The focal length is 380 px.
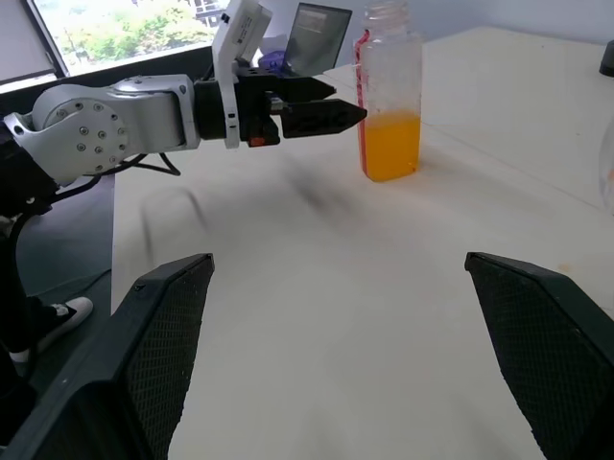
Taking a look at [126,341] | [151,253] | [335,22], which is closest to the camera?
[126,341]

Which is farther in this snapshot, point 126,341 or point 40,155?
point 40,155

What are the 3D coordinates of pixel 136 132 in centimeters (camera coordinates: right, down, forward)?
(-13.0, -7.6, 28.8)

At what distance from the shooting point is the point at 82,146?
0.910 ft

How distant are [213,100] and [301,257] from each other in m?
0.144

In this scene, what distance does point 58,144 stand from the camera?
0.264m

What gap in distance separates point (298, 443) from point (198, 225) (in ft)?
0.754

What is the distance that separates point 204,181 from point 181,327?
36.9 centimetres

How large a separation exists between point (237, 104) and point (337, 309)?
0.585 ft

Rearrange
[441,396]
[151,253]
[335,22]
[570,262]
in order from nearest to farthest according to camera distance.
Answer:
1. [441,396]
2. [570,262]
3. [151,253]
4. [335,22]

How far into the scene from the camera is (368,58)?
0.298 meters

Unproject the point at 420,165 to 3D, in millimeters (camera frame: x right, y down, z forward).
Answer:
(118, -66, 383)

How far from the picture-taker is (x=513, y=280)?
0.082 m

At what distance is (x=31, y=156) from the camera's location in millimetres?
260

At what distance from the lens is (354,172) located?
1.282 feet

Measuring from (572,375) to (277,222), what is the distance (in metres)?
0.292

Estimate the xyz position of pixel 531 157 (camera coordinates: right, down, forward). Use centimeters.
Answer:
(21.9, -7.1, 36.1)

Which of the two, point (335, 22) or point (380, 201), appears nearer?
point (380, 201)

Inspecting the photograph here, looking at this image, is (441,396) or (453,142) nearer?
(441,396)

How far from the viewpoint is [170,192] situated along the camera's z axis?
1.395 feet

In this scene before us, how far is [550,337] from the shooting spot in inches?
2.73

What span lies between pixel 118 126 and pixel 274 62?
0.837 metres

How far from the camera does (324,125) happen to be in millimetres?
311
